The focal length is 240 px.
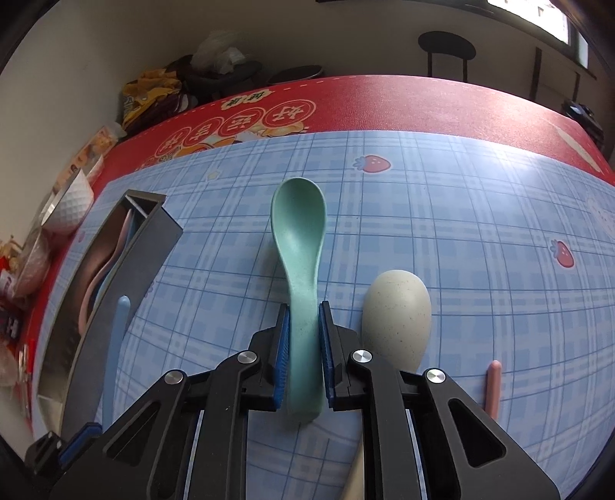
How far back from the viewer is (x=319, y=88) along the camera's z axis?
299mm

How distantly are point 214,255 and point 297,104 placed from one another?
24.1 cm

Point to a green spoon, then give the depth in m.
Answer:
[298, 227], 0.149 m

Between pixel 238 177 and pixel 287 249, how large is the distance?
113 millimetres

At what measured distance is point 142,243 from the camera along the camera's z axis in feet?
0.503

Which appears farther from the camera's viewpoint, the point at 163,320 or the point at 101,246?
the point at 101,246

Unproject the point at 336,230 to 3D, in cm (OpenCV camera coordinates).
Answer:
(2.2, -1.7, 15.6)

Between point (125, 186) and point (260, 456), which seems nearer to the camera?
point (260, 456)

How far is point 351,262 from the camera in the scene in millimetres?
141

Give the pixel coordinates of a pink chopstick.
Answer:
[493,385]

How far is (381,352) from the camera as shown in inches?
3.84

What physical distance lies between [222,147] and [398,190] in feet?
0.695

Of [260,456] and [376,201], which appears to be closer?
[260,456]

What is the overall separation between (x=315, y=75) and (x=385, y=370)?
3.199 ft

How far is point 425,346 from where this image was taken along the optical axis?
98mm

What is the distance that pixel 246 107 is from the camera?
1.048 feet

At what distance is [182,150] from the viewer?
0.296 m

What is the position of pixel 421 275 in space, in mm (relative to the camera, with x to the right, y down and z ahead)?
(68, 12, 126)

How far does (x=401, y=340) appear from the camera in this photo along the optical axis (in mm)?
96

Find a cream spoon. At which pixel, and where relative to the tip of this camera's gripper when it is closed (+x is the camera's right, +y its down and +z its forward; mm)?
(396, 315), offset (42, -9, -28)
